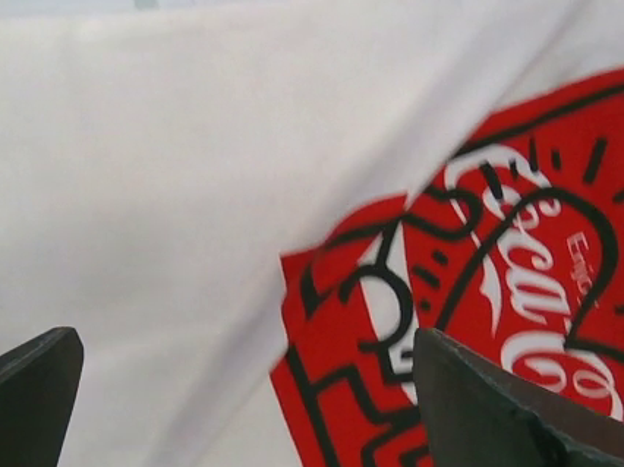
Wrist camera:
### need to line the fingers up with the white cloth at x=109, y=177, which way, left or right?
Left

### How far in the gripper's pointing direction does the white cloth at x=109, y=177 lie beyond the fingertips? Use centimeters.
Approximately 9.8 centimeters

